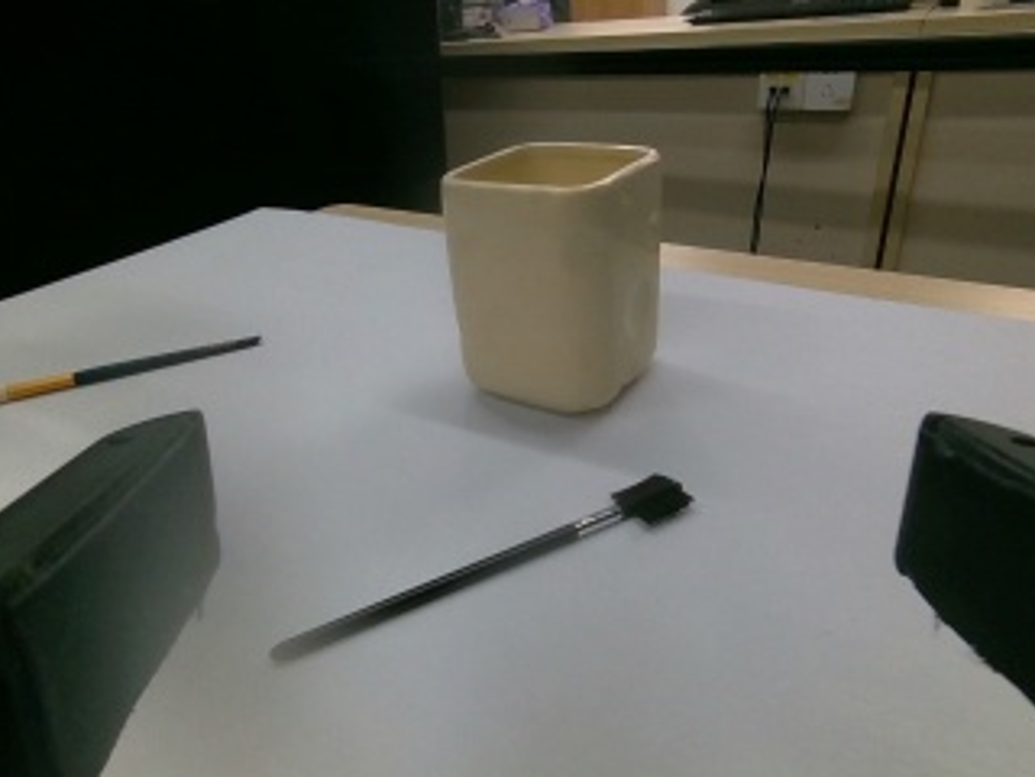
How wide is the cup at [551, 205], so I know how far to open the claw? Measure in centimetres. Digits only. 9.6
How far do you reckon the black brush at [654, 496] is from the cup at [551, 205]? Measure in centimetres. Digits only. 12.3
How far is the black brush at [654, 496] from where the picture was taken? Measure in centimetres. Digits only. 27.7
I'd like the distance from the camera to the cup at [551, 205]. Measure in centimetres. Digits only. 28.2
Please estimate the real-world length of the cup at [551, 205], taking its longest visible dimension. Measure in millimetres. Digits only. 136
